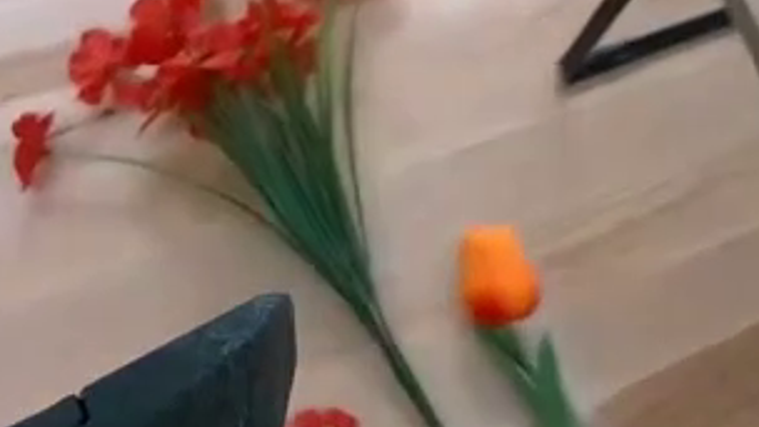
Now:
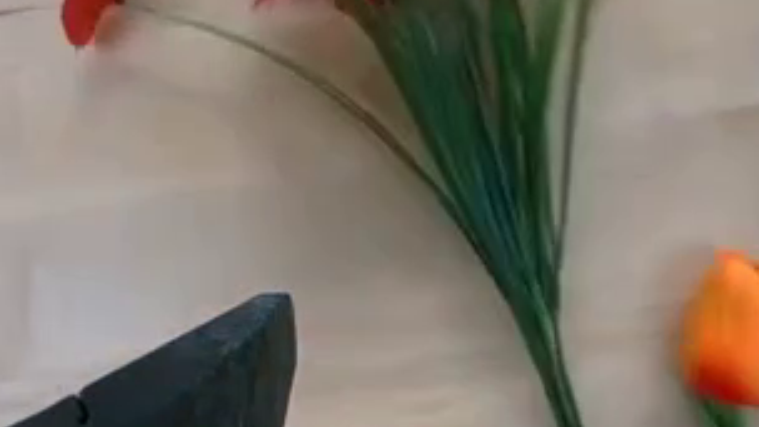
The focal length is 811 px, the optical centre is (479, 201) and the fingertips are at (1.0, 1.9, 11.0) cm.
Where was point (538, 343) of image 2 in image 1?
[370, 323]
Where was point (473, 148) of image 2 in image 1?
[295, 200]
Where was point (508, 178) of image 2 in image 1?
[322, 215]
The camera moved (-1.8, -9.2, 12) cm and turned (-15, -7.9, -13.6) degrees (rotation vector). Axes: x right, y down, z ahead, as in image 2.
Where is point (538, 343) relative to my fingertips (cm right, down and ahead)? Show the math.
In image 1: (370, 323)
Lens distortion: small
Without the rotation = (370, 323) rotated by (15, 7.9, 13.6) degrees = (482, 95)
Shift in y = 95 - 343 = -248 px
Pixels from centre = 95 - 201 = -106 px
Depth = (focal length · move down - pixels from centre · move ahead) / shift = (811 · (-9.2) - (-106) · 12) / (-248) = (-7461.2 - (-1272)) / (-248) = -6189.2 / (-248) = 25.0 cm
Right of the camera = (x - centre x) · depth / focal length = (538 - 479) · 25.0 / 811 = 1.8 cm
Down from the camera = (y - centre y) · depth / focal length = (343 - 201) · 25.0 / 811 = 4.4 cm
Offset = (right, down, depth) - fingertips = (1.8, 4.4, 25.0) - (1.0, 1.9, 11.0) = (0.8, 2.5, 14.0) cm
Between the fingers? no
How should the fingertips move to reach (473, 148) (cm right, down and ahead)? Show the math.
In image 1: (295, 200)
Lens distortion: small
Without the rotation = (295, 200) rotated by (15, 7.9, 13.6) degrees = (435, -45)
Shift in y = -45 - 148 = -193 px
Pixels from centre = -45 - 201 = -246 px
Depth = (focal length · move down - pixels from centre · move ahead) / shift = (811 · (-9.2) - (-246) · 12) / (-193) = (-7461.2 - (-2952)) / (-193) = -4509.2 / (-193) = 23.4 cm
Right of the camera = (x - centre x) · depth / focal length = (473 - 479) · 23.4 / 811 = -0.2 cm
Down from the camera = (y - centre y) · depth / focal length = (148 - 201) · 23.4 / 811 = -1.5 cm
Offset = (right, down, depth) - fingertips = (-0.2, -1.5, 23.4) - (1.0, 1.9, 11.0) = (-1.2, -3.4, 12.4) cm
Between the fingers? no
